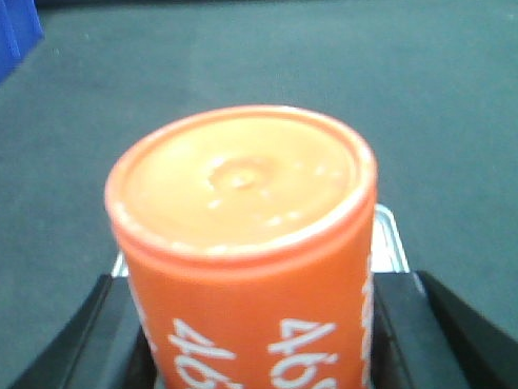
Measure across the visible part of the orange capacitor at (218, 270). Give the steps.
Actual size: about 3.7 cm
Opposite edges: (128, 270), (370, 270)
Size in the image = 370 - 128 = 242 px
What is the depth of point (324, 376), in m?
0.09
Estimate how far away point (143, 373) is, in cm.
9.1
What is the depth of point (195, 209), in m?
0.08
